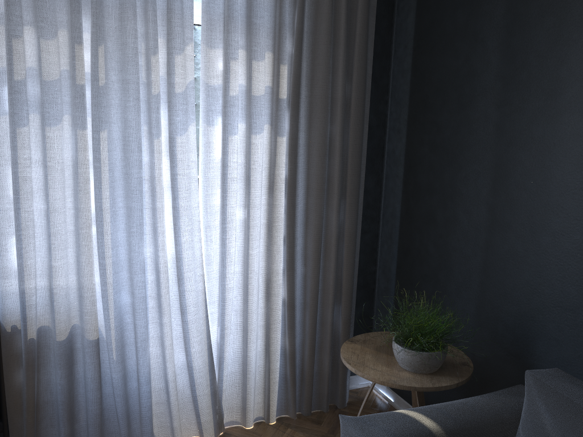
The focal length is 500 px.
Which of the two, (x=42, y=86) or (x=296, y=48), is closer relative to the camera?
(x=42, y=86)

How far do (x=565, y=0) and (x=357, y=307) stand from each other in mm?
1963

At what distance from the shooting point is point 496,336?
2.31m

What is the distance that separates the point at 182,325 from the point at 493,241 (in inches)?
60.1

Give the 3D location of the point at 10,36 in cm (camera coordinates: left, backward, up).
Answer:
(112, -201, 76)

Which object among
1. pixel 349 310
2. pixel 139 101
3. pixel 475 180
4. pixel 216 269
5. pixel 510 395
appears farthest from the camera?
pixel 349 310

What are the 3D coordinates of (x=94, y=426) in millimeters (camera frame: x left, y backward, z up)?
(936, -2402, -952)

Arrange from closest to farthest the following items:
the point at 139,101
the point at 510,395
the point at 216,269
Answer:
1. the point at 510,395
2. the point at 139,101
3. the point at 216,269

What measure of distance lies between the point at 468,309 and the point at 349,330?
0.73m

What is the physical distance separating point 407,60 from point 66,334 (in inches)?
89.2

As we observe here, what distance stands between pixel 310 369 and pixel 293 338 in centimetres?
23

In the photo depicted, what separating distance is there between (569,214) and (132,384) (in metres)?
2.10

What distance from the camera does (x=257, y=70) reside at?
8.00 ft

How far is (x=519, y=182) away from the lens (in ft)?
7.09

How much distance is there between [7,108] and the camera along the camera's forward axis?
2.08 meters

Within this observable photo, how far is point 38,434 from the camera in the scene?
2.36m

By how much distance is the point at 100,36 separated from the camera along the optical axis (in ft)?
7.01

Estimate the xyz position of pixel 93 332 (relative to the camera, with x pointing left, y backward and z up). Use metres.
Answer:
(0.91, -2.33, -0.49)

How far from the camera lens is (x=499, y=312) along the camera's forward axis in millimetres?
2291

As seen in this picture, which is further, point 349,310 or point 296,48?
point 349,310

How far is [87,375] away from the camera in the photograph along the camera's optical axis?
2358 millimetres

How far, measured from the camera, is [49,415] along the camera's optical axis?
93.3 inches

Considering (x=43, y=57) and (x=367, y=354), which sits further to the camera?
(x=367, y=354)
